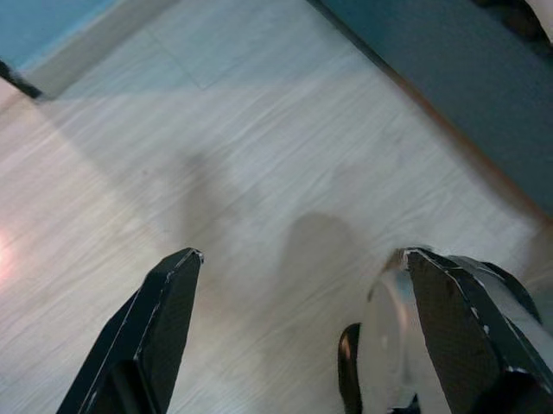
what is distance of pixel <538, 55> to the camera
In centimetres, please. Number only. 34.0
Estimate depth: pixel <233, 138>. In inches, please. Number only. 22.9
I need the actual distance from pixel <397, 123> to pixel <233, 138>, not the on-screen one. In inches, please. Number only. 10.5
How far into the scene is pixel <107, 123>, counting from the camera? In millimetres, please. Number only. 597
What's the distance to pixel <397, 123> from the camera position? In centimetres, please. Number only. 57.1
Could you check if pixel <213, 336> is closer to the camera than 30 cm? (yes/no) no
